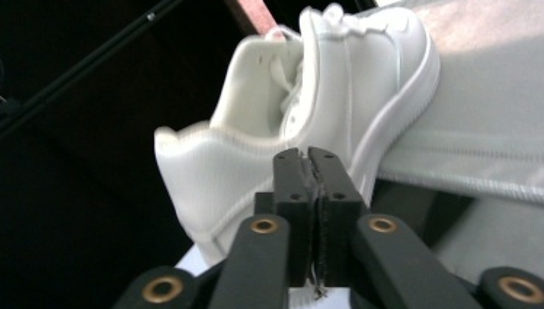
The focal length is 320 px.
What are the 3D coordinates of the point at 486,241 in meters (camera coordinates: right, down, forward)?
(0.216, 0.087, 0.314)

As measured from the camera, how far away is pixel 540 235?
0.950ft

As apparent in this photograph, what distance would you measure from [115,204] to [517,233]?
1.213 meters

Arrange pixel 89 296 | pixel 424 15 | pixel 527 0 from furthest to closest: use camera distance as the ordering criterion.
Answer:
1. pixel 89 296
2. pixel 424 15
3. pixel 527 0

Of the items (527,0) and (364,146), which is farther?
(527,0)

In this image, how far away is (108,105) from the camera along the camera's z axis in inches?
43.79

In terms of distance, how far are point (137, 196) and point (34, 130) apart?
0.400 m

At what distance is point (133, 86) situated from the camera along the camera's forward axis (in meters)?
1.147

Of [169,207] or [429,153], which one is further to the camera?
[169,207]

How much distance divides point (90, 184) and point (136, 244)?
290 millimetres

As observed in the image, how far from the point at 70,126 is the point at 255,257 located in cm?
120.5

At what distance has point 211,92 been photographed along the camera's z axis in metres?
1.340

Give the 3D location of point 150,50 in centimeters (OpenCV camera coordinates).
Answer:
(-44.4, -38.0, 115.9)

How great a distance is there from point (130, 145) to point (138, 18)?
0.451 metres

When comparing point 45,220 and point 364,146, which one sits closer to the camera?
point 364,146

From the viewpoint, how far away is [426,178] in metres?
0.180

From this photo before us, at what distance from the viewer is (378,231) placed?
69 millimetres

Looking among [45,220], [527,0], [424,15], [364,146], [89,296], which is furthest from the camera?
[89,296]

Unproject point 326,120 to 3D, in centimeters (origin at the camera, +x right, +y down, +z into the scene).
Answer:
(3.0, -1.8, 17.1)

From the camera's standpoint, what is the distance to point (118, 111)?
1.137 metres

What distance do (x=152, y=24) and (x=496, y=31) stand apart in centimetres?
111.1

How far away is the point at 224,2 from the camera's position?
4.357 ft

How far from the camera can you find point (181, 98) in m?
1.265
